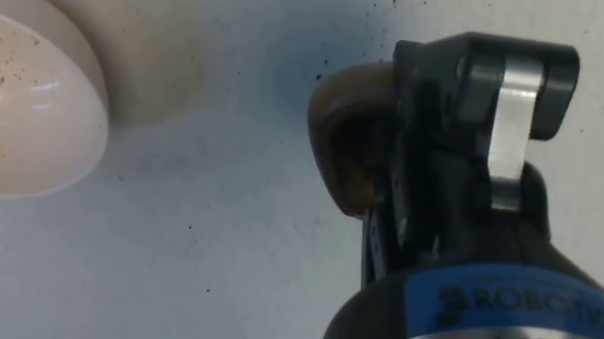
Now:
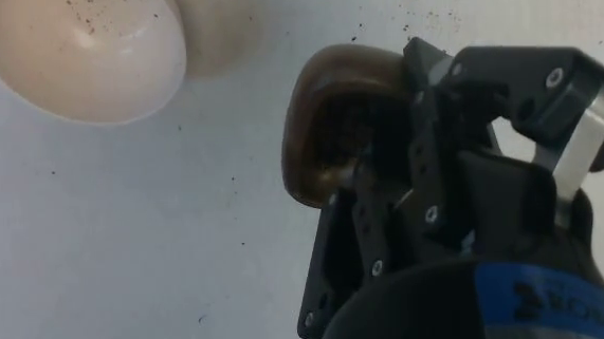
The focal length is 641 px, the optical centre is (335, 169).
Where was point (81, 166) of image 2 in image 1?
[13, 221]
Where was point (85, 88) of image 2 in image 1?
out of view
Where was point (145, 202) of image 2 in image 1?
[91, 254]
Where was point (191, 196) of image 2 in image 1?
[144, 246]
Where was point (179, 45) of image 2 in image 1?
[99, 108]
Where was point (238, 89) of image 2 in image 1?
[186, 134]
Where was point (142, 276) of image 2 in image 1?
[98, 325]
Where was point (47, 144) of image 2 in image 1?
out of view
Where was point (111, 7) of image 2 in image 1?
[20, 53]
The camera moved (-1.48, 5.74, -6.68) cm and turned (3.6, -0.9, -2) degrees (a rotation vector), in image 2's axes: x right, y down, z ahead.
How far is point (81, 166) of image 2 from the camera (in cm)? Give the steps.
Match in image 1: (13, 221)
Lens distortion: small
Without the rotation = (13, 221) rotated by (-3.6, 0.9, 2) degrees = (21, 250)
Parallax in y = 250 - 166 = 84 px
Pixels from centre = 250 - 169 = 81 px
Depth = (focal length * move down - pixels from centre * move ahead) / parallax = (641 * 5.74 - 81 * (-6.68)) / 84 = (3679.34 - (-541.08)) / 84 = 4220.42 / 84 = 50.2 cm
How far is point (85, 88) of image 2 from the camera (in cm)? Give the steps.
Match in image 1: out of view, so can't triangulate
Depth by eye ≈ 41.7 cm
